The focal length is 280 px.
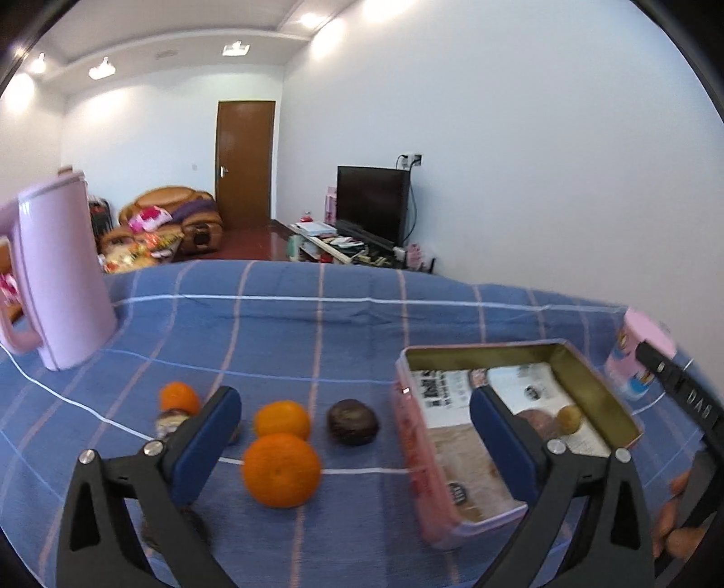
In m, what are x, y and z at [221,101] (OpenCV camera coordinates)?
(-1.950, -3.065, 2.862)

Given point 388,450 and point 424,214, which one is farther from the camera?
point 424,214

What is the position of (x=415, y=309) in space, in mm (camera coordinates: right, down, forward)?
(65, 0, 290)

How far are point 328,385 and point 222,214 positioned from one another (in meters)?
4.24

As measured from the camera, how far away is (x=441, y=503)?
4.33 inches

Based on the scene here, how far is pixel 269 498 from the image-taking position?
0.399ft

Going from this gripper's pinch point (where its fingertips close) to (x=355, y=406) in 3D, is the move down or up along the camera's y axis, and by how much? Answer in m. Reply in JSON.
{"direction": "down", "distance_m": 0.036}

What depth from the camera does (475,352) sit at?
235 millimetres

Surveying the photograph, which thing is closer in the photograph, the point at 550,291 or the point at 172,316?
the point at 172,316

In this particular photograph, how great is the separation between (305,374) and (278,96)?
467.0 cm

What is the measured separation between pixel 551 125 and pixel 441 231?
83.2cm

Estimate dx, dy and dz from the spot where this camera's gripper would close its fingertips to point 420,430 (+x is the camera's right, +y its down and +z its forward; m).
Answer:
(0.040, 0.039, 0.023)

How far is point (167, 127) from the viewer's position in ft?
8.62

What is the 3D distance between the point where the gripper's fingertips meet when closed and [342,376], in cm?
12.2

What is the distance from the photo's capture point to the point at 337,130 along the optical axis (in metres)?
2.12

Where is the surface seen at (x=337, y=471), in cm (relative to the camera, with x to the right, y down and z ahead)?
(-1.1, 10.9, 16.4)

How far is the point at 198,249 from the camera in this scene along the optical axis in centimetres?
275.4

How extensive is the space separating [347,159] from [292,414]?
2.32 meters

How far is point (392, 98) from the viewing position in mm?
1467

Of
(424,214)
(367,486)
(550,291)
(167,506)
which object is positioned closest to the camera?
(167,506)

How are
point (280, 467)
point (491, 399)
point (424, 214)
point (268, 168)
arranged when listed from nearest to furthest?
1. point (491, 399)
2. point (280, 467)
3. point (424, 214)
4. point (268, 168)

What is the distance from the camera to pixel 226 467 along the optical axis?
0.15m

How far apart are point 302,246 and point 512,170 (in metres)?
1.73

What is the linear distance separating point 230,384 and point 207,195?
3.85m

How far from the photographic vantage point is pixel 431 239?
4.876 feet

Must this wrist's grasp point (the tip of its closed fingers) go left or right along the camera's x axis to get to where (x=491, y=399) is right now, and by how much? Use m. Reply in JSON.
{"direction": "right", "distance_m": 0.052}

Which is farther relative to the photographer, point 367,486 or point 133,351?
point 133,351
